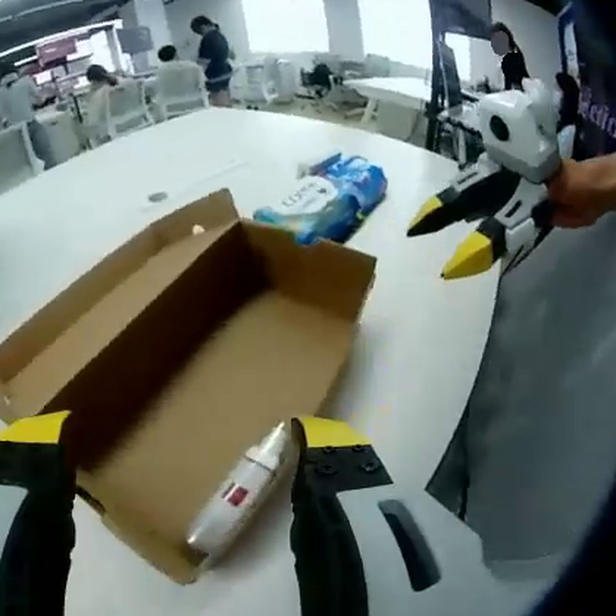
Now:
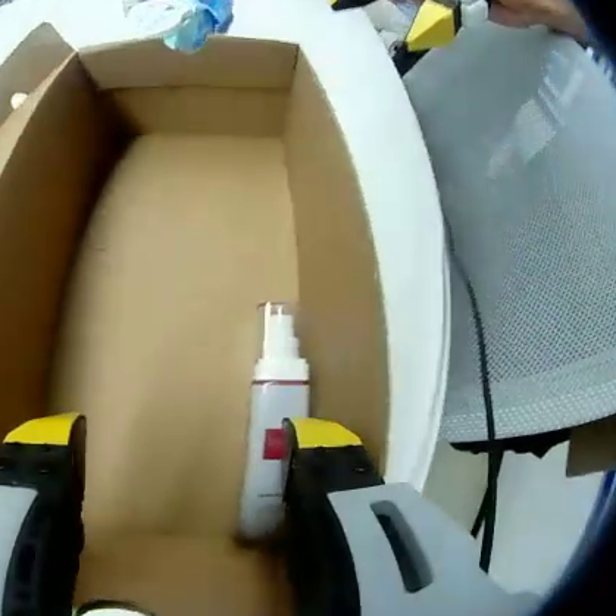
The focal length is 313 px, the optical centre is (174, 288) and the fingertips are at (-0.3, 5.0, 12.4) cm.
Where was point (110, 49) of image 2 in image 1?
[260, 226]
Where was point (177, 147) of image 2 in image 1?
[287, 307]
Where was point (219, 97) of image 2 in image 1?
[321, 283]
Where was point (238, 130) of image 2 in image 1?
[330, 309]
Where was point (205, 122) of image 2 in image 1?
[309, 296]
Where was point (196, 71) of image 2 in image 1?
[308, 261]
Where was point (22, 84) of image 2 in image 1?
[203, 221]
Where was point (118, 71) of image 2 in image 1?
[261, 242]
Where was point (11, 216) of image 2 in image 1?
[164, 311]
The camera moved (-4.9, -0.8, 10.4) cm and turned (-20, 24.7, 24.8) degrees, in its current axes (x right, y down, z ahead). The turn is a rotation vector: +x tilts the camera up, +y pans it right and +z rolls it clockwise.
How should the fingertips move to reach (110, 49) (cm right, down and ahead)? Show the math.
Same point in image 1: (260, 226)
Lens distortion: too large to triangulate
Depth ≈ 15.8 cm
Right of the camera ≈ -4.2 cm
Down from the camera ≈ -15.8 cm
Offset = (right, down, depth) − fingertips = (-4.2, -15.8, 15.8) − (-0.3, 5.0, 12.4) = (-3.9, -20.8, 3.4) cm
Between the fingers? no
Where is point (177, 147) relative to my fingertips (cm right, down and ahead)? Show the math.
Same point in image 1: (287, 307)
Lens distortion: too large to triangulate
Depth ≈ 23.0 cm
Right of the camera ≈ 0.2 cm
Down from the camera ≈ -11.2 cm
Offset = (right, down, depth) − fingertips = (0.2, -11.2, 23.0) − (-0.3, 5.0, 12.4) = (0.5, -16.2, 10.6) cm
Between the fingers? no
